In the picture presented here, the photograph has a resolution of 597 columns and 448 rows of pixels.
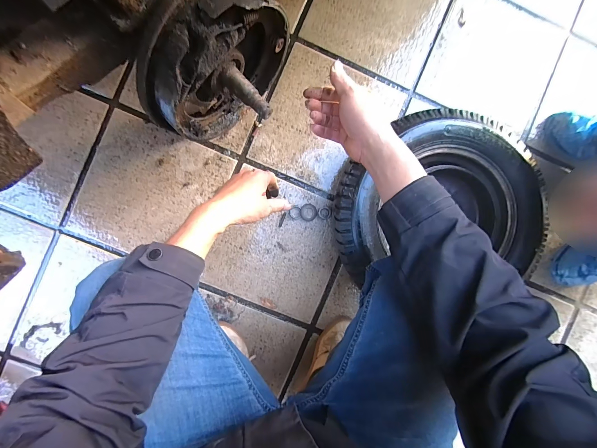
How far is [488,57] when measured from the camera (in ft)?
2.33

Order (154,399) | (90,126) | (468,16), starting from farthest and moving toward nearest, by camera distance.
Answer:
(468,16), (90,126), (154,399)

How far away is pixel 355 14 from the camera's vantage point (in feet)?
2.15

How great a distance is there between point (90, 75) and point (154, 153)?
1.135 feet

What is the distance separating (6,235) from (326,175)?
0.77 metres

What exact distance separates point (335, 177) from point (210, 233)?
419 mm

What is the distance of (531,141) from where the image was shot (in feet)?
2.38

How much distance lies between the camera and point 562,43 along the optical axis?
2.296 feet

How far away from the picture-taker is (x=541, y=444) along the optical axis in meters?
0.17

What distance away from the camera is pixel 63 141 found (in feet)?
2.03

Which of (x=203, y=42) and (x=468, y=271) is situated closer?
(x=468, y=271)

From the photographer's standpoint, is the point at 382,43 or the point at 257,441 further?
the point at 382,43

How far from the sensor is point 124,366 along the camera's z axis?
0.24 meters

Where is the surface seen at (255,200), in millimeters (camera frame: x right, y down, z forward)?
(-59, -32, 356)

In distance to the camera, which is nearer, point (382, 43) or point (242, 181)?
point (242, 181)

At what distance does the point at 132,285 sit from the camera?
27.8 centimetres

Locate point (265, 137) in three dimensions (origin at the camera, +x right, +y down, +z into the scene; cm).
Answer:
(-8.1, -21.7, 64.7)

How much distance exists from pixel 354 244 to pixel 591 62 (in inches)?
31.57

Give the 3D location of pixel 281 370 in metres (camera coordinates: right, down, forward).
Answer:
(-0.044, 0.375, 0.666)

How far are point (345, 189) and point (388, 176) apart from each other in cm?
27.3

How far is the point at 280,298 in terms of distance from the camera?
66.2 centimetres

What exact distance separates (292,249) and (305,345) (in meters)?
0.25

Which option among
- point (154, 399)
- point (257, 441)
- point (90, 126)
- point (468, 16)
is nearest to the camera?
point (257, 441)
